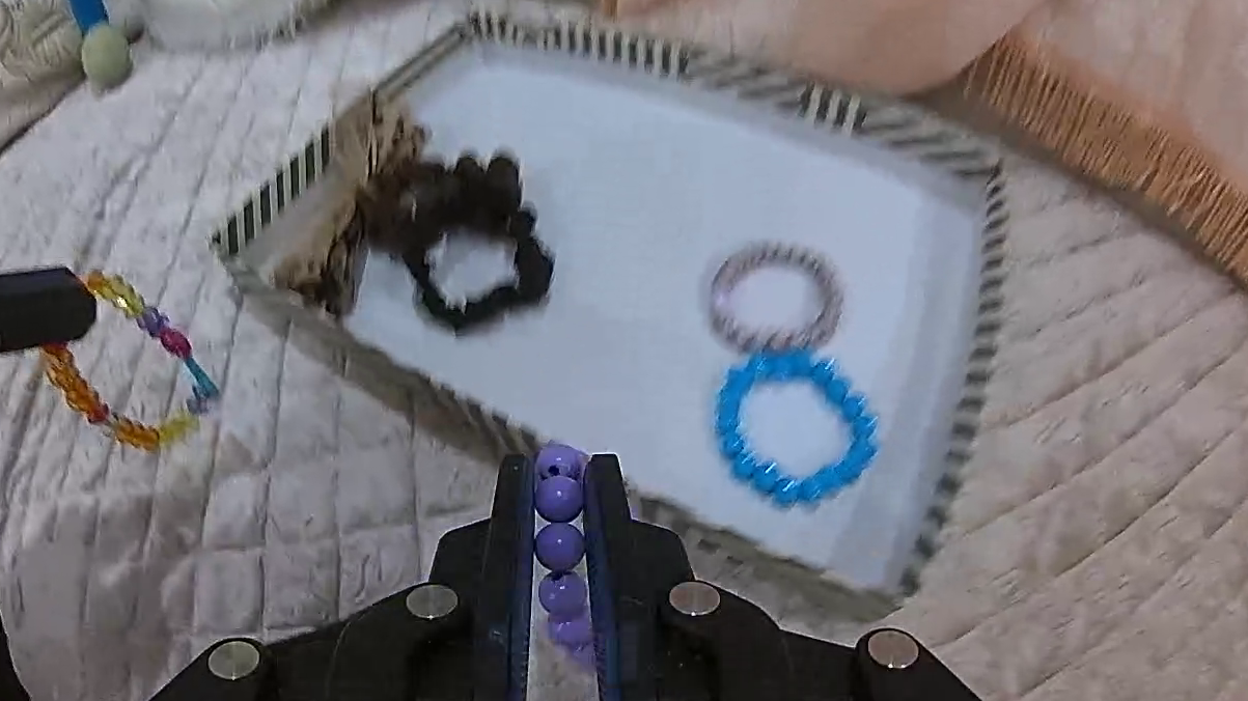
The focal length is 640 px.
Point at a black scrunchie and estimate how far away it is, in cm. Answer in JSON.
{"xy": [432, 201], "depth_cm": 29.4}
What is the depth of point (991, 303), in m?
0.211
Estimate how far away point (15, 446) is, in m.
0.256
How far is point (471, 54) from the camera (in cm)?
38.8
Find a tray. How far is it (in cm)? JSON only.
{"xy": [662, 155], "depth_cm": 32.2}
